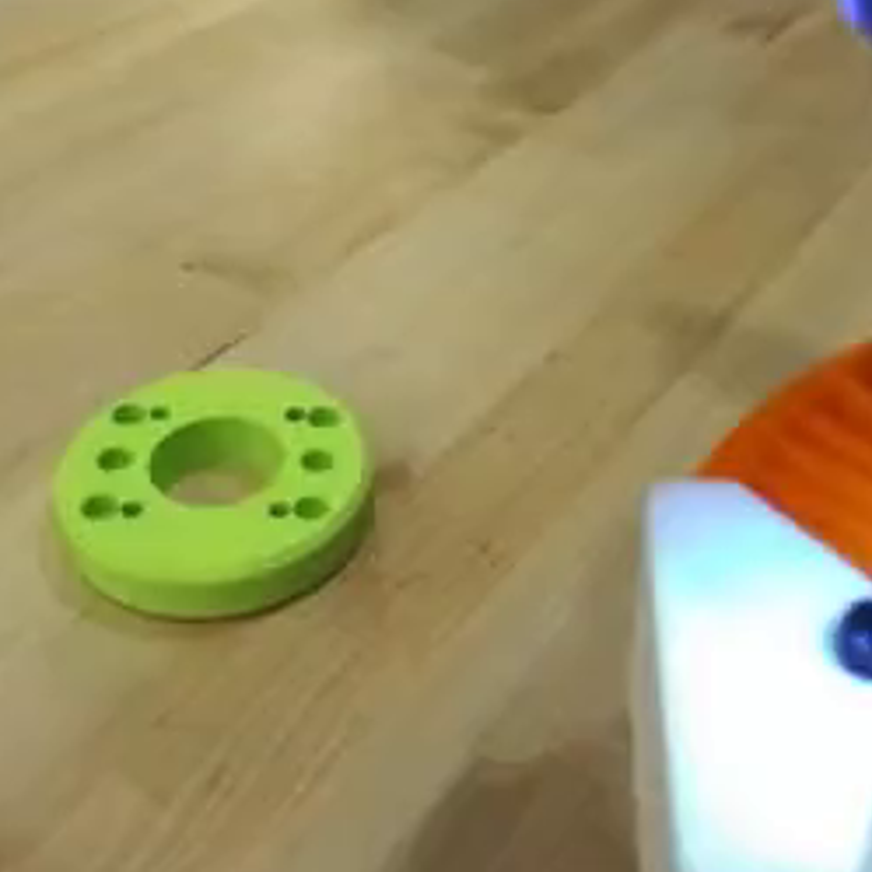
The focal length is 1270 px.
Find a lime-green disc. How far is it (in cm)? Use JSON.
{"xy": [215, 474], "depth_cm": 39.3}
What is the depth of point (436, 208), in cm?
52.6
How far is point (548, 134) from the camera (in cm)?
58.1
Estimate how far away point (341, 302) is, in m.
0.469
